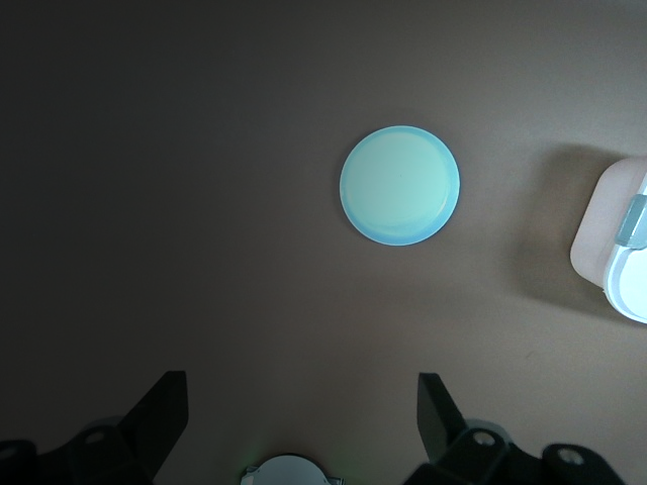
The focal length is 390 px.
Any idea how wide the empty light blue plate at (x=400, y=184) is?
18.6 cm.
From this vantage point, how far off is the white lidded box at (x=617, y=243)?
48.4 cm.
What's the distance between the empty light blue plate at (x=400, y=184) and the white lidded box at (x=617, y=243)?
29.8 cm.
